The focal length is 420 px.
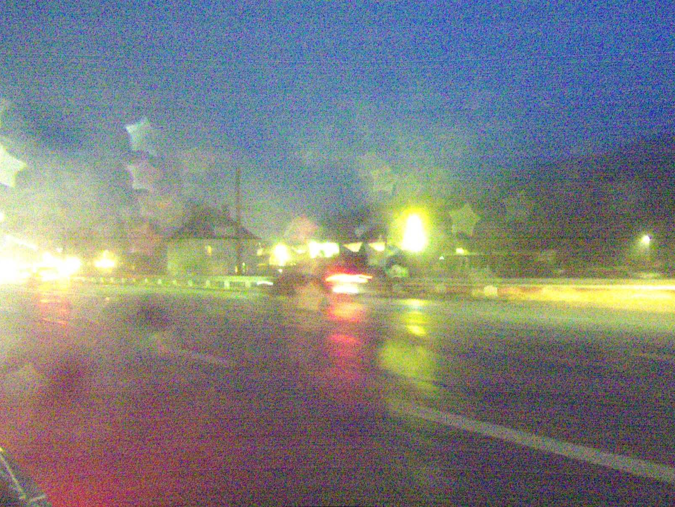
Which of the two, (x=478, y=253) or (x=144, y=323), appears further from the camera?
(x=478, y=253)

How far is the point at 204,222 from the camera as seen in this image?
258ft

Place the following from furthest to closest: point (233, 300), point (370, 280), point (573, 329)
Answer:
point (233, 300) → point (370, 280) → point (573, 329)

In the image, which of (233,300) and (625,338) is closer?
(625,338)

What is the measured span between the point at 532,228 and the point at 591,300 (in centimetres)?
4244

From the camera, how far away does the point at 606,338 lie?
7.56 metres

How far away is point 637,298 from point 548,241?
139 feet

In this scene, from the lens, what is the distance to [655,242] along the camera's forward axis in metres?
74.1

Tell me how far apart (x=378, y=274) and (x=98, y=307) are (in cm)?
998

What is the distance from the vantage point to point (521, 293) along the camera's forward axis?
1502 cm

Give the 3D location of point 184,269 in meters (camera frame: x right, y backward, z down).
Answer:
(-27.74, -76.18, 2.84)

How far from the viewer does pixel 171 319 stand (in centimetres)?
1142

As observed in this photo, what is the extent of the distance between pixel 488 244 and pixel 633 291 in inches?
1652

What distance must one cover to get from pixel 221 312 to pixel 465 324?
7.36 metres

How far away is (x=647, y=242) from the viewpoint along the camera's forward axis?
75.0 m

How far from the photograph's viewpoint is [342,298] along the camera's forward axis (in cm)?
1488

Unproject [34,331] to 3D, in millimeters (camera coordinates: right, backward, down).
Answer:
(-6937, -9644, 1724)

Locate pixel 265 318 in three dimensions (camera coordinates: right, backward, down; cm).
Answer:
(-186, -1088, 164)

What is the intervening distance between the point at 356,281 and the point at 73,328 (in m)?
8.37

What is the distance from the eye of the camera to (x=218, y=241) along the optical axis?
76605mm

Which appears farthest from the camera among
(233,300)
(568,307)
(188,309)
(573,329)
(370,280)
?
(233,300)

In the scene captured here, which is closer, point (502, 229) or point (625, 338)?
point (625, 338)

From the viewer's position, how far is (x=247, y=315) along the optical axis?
1181 cm
